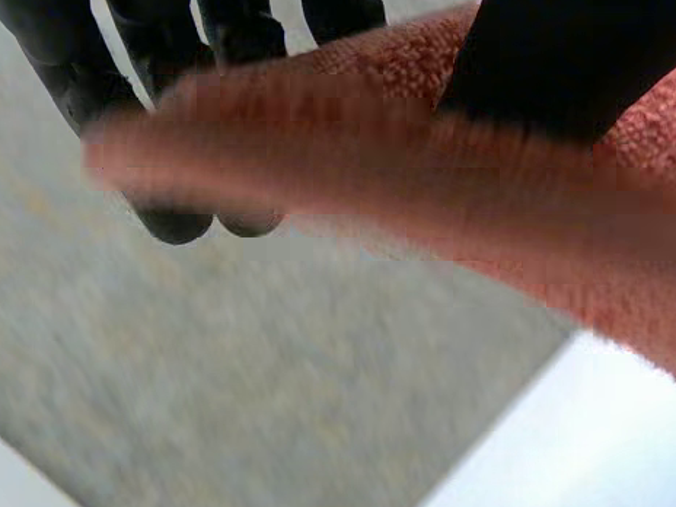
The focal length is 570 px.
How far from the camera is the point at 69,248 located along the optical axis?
2.099ft

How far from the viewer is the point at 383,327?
0.71 meters

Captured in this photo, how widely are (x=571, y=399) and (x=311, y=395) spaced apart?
30.3 cm

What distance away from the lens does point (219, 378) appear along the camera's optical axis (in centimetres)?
68.1

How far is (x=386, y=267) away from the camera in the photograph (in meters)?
0.71

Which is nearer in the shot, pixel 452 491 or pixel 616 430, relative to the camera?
pixel 616 430

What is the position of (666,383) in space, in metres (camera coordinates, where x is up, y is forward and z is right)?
(-0.130, 0.581, 0.326)

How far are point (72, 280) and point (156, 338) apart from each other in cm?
11.7

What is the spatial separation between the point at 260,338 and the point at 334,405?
125 millimetres

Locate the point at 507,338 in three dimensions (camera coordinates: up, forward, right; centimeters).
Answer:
(-10.9, 74.5, 21.7)

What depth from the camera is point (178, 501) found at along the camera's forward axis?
0.68 metres

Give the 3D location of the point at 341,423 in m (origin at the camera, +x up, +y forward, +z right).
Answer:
(-0.210, 0.712, 0.004)

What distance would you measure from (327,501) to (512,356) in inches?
11.73

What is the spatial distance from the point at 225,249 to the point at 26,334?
0.24 m

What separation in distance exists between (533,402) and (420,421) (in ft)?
0.47

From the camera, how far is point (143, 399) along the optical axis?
0.67 meters

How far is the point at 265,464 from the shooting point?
27.47 inches

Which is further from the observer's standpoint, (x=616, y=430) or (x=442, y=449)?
(x=442, y=449)

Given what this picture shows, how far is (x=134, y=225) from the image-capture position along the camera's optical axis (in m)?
0.65

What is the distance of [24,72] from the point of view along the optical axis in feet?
2.02
